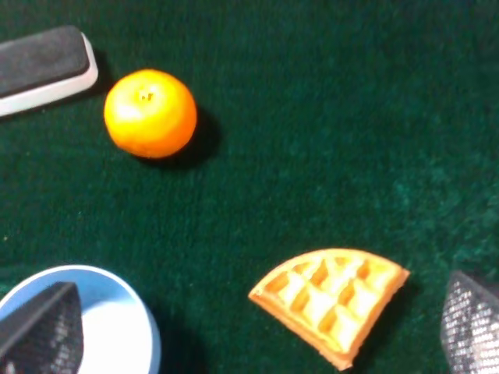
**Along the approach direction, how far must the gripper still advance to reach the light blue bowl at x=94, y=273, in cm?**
18.0 cm more.

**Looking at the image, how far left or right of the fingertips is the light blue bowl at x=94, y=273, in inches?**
Estimate: 4.3 in to the left.

